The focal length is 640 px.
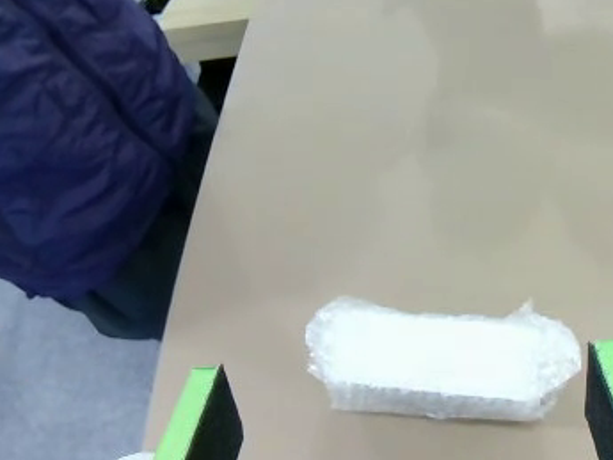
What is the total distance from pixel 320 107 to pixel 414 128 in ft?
0.316

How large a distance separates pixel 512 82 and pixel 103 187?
0.432 m

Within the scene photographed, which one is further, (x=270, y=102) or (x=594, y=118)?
(x=270, y=102)

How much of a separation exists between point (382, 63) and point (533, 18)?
0.159 metres

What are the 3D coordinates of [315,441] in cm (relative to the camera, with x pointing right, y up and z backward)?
(0.4, -15.8, -46.8)

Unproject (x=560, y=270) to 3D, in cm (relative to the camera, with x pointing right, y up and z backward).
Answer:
(19.5, -3.3, -47.1)

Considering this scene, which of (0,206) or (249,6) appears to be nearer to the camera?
(0,206)

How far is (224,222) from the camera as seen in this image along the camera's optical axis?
1.890 ft

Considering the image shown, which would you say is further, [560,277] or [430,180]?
[430,180]

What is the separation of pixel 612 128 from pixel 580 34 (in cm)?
11.6

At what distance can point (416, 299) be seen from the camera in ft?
1.624

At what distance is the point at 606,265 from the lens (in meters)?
0.462

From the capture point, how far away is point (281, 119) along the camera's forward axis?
611 millimetres

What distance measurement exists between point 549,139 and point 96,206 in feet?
1.532

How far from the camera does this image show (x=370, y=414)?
46.5cm

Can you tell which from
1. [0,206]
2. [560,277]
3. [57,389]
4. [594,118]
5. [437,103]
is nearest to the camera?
[560,277]

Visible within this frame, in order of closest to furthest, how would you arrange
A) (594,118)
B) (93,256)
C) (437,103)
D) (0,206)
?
(594,118) → (437,103) → (0,206) → (93,256)

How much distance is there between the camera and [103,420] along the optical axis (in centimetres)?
158.7

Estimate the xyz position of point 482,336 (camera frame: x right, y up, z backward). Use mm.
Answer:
(108, -68, -389)

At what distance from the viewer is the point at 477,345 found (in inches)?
15.29

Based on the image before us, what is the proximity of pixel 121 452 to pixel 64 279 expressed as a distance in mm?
961

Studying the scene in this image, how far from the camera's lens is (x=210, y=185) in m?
0.599

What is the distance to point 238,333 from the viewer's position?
52.4 centimetres
